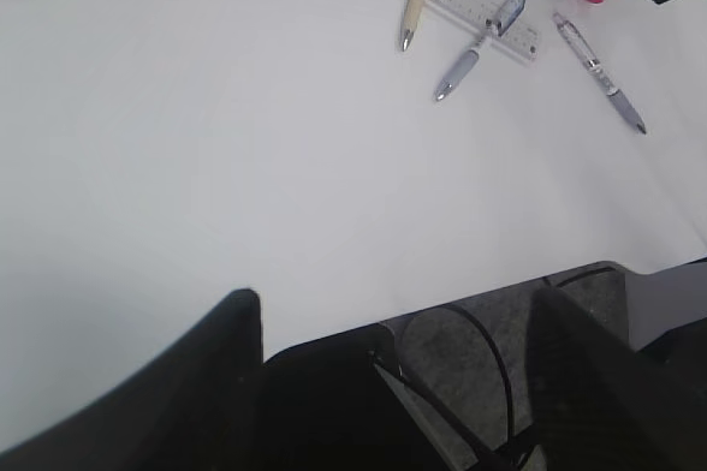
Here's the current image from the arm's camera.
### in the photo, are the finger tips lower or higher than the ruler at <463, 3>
lower

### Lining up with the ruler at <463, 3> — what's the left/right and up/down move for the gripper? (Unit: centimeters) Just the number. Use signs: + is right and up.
[+6.1, +2.8]

